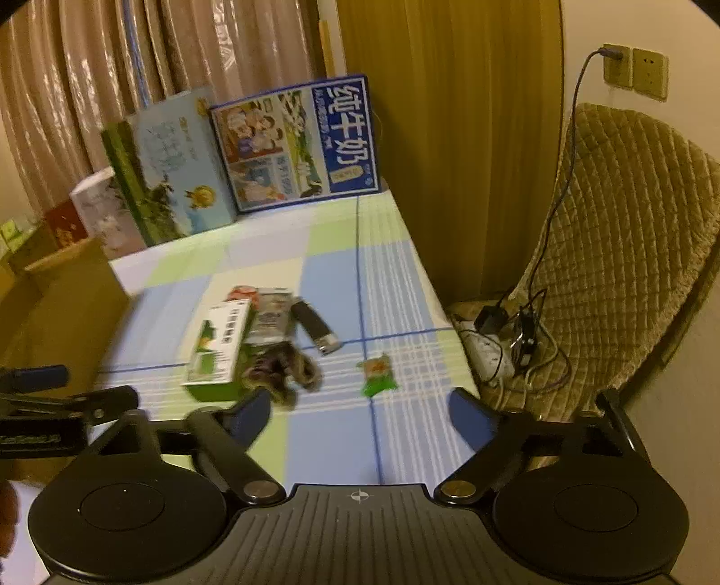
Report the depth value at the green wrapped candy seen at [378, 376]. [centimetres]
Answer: Its depth is about 30.4 cm.
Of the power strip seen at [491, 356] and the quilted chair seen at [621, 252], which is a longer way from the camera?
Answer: The power strip is deeper.
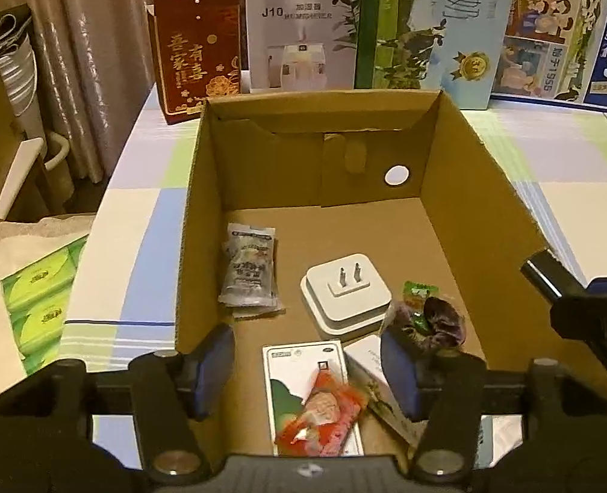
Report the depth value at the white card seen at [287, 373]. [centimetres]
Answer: Its depth is about 29.5 cm.
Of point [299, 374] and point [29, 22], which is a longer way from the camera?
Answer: Point [29, 22] is deeper.
